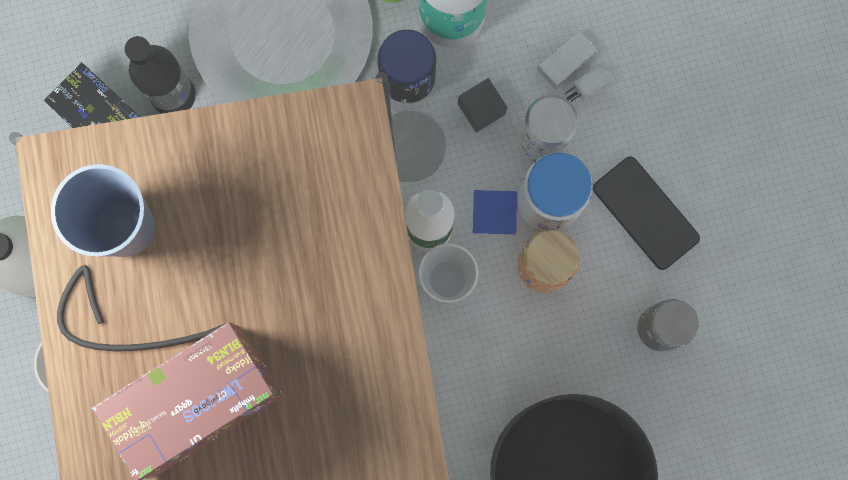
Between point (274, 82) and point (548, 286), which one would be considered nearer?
point (548, 286)

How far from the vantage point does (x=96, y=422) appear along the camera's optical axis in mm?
1123

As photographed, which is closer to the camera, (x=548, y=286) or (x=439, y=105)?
(x=548, y=286)

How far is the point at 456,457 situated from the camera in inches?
68.98

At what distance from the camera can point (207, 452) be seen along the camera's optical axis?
1120 mm

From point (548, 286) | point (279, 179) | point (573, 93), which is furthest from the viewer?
point (573, 93)

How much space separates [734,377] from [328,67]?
26.42 inches

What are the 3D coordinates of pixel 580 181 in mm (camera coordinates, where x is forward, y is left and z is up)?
(1658, -191, 71)

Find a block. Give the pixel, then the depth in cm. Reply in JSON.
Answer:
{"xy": [567, 59], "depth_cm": 179.3}

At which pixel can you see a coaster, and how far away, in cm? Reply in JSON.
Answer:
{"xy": [417, 145], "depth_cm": 179.9}

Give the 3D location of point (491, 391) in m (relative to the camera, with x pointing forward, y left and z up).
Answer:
(1.763, -0.088, -0.197)

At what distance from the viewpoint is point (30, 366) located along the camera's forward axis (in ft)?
5.79

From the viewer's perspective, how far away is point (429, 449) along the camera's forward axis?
1.12 meters

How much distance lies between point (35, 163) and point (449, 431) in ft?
2.53

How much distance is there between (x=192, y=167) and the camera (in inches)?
45.27

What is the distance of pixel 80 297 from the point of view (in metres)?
1.14

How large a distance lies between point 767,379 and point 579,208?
355 millimetres

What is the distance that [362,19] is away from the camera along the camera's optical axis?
5.926 ft

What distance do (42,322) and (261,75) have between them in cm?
74.3
